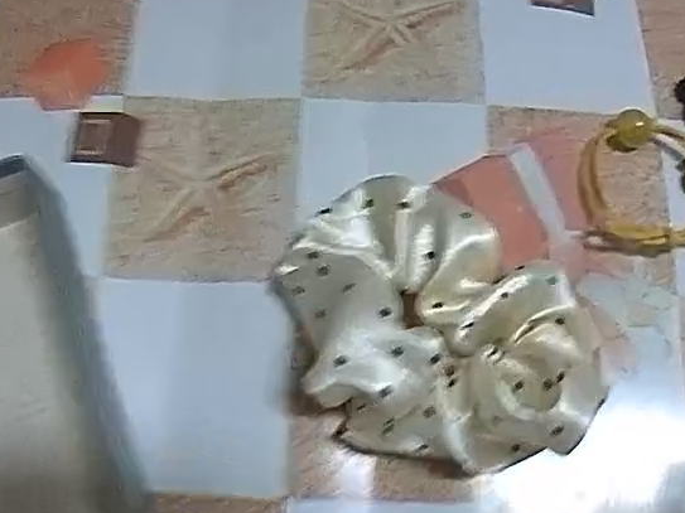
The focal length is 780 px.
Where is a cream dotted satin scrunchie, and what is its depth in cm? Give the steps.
Position in the image: (463, 359)
Opposite edges: (290, 244), (578, 440)
Size in the image = sqrt((578 - 290)**2 + (440 - 244)**2) = 348 px
Real size ~ 10.3 cm
Distance from the camera = focal length * real size / size in the image = 780 * 10.3 / 348 = 23.1 cm
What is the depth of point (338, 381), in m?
0.206
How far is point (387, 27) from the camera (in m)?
0.268
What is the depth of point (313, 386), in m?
0.212
